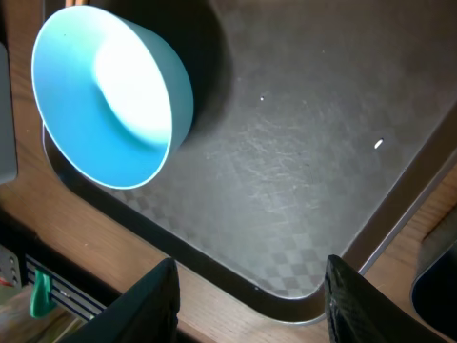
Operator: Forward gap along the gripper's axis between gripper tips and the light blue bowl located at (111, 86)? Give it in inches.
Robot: 7.3
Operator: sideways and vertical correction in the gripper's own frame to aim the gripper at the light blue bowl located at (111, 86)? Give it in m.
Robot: 0.110 left / 0.029 up
